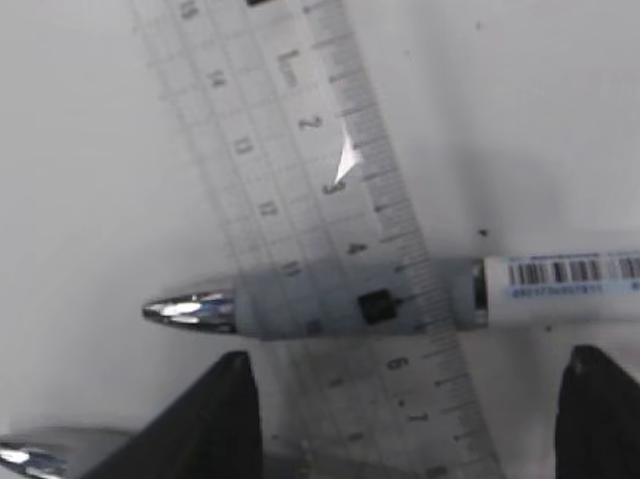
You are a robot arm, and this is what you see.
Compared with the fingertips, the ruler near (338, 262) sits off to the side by 0.010 m to the left.
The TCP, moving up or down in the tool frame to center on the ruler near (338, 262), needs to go 0.021 m up.
